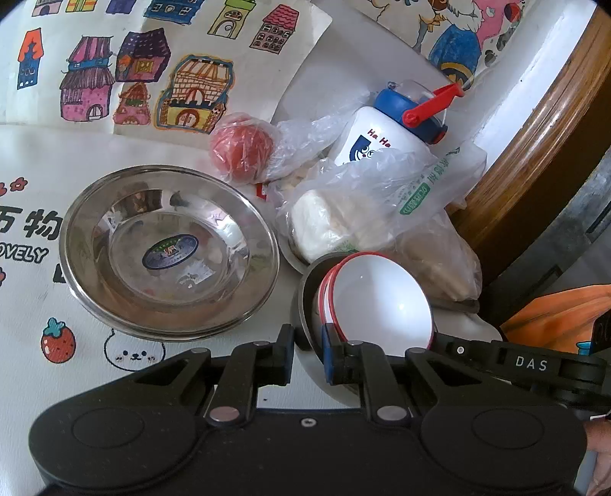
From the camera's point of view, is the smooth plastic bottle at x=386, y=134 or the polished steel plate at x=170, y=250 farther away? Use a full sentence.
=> Given the polished steel plate at x=170, y=250 and the smooth plastic bottle at x=386, y=134, the farther one from the lens is the smooth plastic bottle.
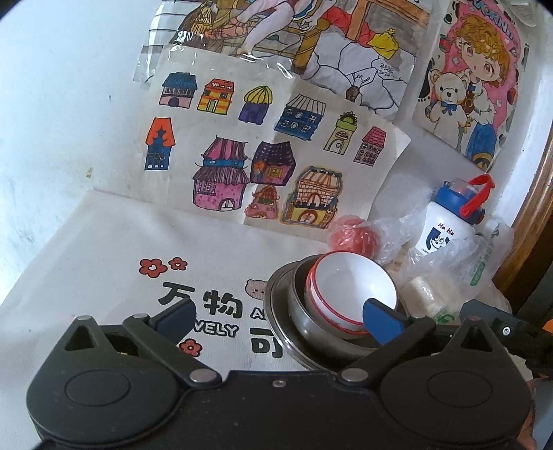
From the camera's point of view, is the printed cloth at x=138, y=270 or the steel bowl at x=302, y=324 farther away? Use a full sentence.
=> Given the steel bowl at x=302, y=324 and the printed cloth at x=138, y=270, the farther one from the lens is the printed cloth.
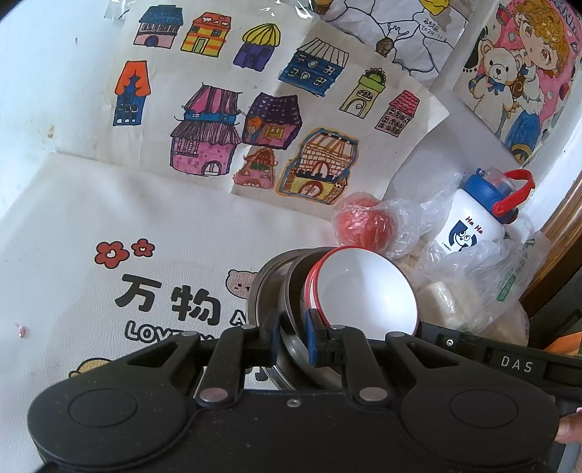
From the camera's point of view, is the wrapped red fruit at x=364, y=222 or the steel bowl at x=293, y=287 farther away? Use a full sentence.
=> Given the steel bowl at x=293, y=287 and the wrapped red fruit at x=364, y=222, the farther one from the lens is the wrapped red fruit.
